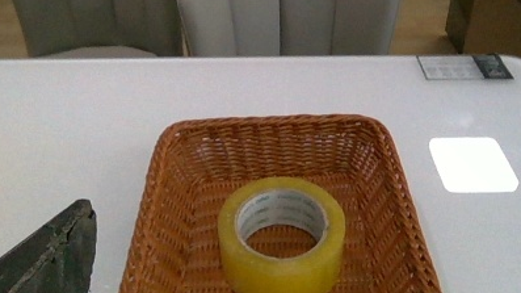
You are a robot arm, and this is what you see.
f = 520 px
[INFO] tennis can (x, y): No tennis can in view
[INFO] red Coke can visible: False
[INFO] tape in frame: True
